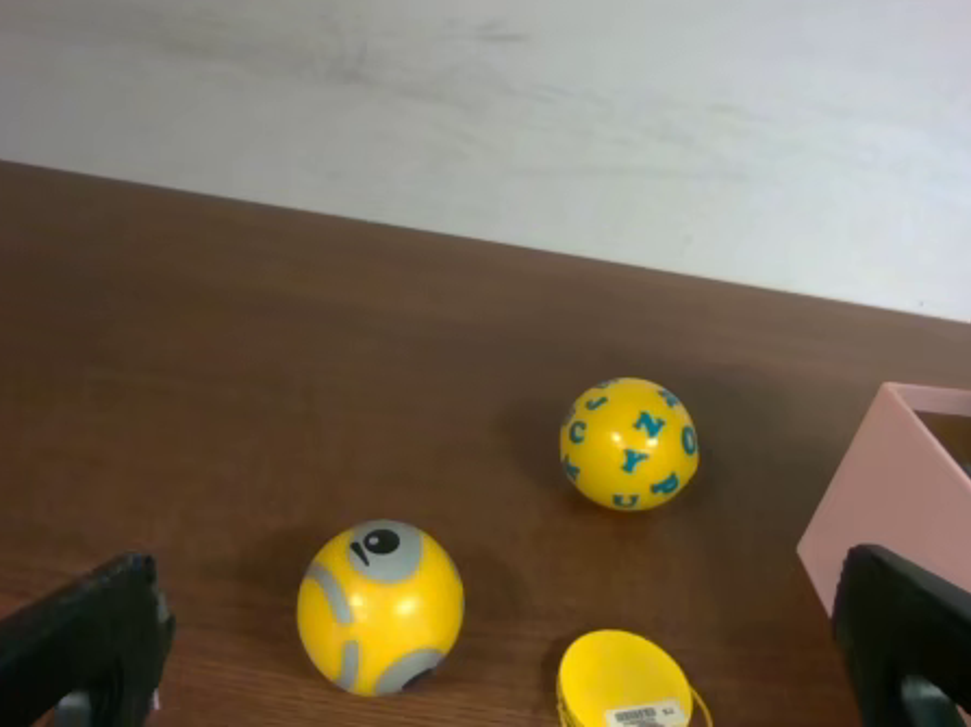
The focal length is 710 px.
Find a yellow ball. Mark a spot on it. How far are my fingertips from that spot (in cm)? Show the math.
Where the fingertips would meet: pixel (501, 587), depth ≈ 9.5 cm
Yellow ball: pixel (383, 587), depth ≈ 22.7 cm
Ahead = object depth - fingertip depth = 22.7 - 9.5 = 13.2 cm
Right of the fingertips ≈ -4.0 cm
Down from the fingertips ≈ 4.7 cm
Total distance = √(ahead² + right² + down²) = √(13.2² + (-4.0)² + 4.7²) = 14.6 cm
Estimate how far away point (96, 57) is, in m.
0.566
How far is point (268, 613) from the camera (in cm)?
27.5
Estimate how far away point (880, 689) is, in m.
0.085
